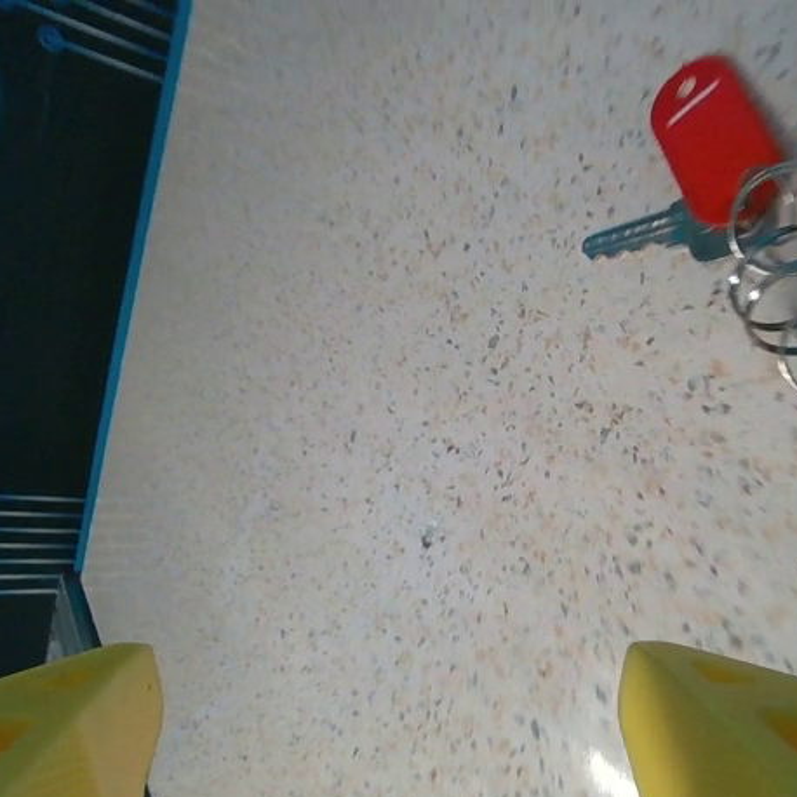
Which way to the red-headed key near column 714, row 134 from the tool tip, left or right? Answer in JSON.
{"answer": "right"}
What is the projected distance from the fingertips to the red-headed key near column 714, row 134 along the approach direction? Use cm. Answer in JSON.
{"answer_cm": 11.1}
